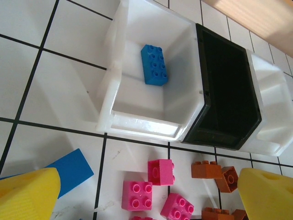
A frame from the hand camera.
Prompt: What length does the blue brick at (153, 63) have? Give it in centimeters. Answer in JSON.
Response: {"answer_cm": 6.6}

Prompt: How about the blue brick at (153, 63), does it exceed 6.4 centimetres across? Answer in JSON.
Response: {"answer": false}

